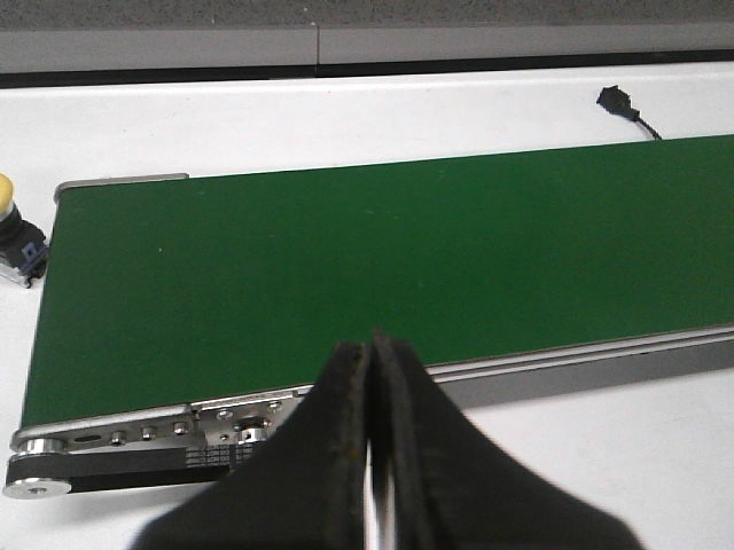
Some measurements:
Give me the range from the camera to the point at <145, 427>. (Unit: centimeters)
27.1

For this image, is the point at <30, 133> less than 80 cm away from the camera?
Yes

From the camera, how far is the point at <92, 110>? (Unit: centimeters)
48.3

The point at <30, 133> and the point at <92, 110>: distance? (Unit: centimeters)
5.1

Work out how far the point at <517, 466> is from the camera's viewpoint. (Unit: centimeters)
7.1

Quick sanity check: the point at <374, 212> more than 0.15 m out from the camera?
Yes

